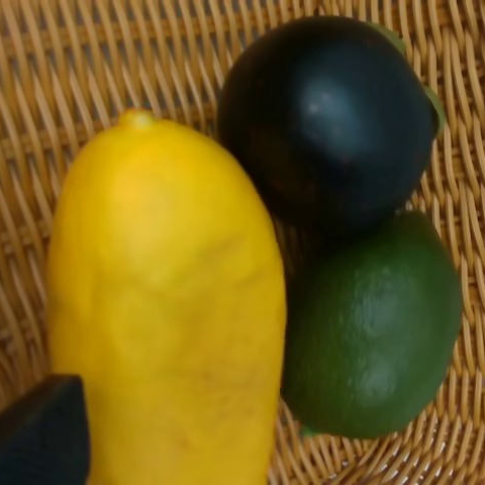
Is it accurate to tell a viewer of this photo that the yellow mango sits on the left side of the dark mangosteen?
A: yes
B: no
A
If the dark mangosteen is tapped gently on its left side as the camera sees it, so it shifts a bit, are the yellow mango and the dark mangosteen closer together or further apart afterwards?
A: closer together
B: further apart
B
